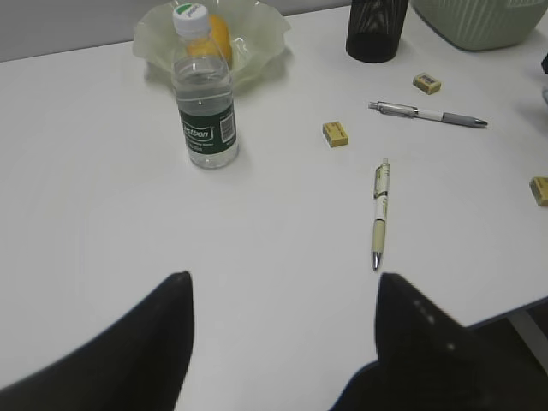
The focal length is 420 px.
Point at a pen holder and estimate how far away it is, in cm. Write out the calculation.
Position in the image: (375, 23)
Edges: (349, 26), (400, 32)
Apparent size = √((400 - 349)² + (32 - 26)²) = 51 px
Real size ≈ 7.2 cm
Distance = focal length × real size / apparent size = 420 × 7.2 / 51 = 59.3 cm
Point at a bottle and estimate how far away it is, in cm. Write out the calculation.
Position in the image: (202, 80)
Edges: (175, 91), (230, 79)
Apparent size = √((230 - 175)² + (91 - 79)²) = 56 px
Real size ≈ 5.5 cm
Distance = focal length × real size / apparent size = 420 × 5.5 / 56 = 41.2 cm
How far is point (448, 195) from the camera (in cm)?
45.2
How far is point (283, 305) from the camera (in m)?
0.368
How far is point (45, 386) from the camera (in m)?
0.067
